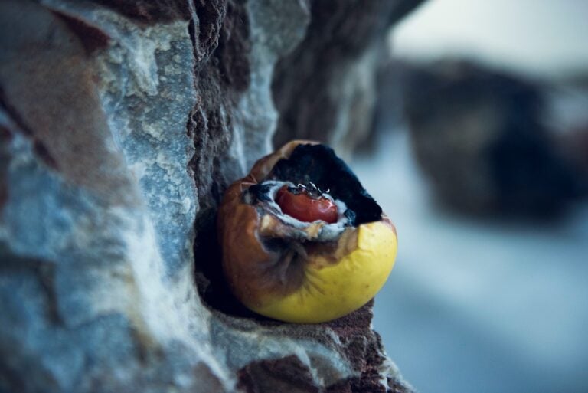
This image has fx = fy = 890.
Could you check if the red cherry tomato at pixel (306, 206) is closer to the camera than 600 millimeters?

yep

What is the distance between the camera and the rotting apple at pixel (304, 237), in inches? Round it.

13 inches

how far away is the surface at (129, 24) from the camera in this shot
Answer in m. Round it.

0.33 meters

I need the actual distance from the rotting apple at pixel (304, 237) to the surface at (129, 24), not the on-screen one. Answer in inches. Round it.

4 inches

